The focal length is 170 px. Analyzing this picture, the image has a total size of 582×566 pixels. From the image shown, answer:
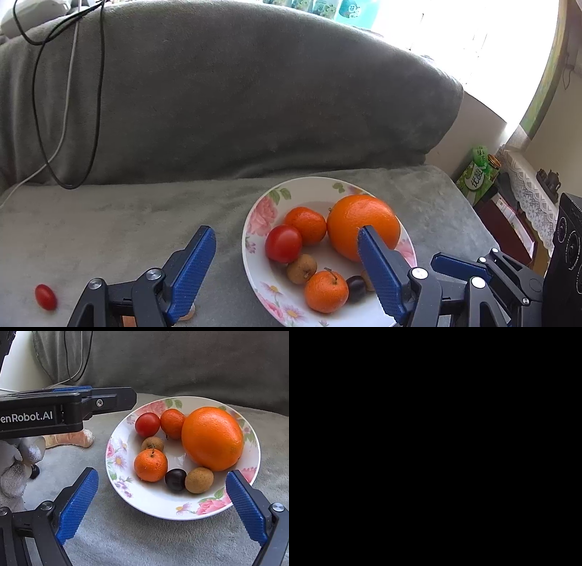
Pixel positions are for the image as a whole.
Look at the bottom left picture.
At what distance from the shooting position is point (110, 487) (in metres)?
0.21

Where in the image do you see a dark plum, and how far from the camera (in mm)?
(175, 480), 176 mm

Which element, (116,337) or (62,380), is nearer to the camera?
(116,337)

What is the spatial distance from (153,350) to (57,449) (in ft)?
0.79

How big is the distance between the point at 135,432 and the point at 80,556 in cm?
17.2

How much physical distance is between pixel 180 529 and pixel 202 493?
4.3cm

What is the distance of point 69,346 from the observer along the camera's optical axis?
33.7 centimetres

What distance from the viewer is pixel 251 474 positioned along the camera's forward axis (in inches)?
5.81

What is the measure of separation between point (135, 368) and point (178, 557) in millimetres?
320

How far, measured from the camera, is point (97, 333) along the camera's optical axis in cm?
28.3

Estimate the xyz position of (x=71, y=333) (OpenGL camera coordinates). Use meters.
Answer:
(-0.177, 0.253, -0.304)

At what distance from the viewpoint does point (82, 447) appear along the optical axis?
0.26m

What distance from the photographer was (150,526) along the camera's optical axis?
167mm

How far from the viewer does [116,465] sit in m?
0.20

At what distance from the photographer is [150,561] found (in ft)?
0.46

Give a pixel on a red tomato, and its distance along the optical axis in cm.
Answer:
[148,424], 21.1 cm

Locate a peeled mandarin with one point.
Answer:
(70,438)

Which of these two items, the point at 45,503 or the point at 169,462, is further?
the point at 169,462

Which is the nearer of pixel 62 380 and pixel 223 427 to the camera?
pixel 223 427

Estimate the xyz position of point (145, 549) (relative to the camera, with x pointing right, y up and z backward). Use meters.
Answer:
(-0.002, -0.101, -0.151)

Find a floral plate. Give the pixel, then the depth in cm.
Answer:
[131, 499], 16.2 cm
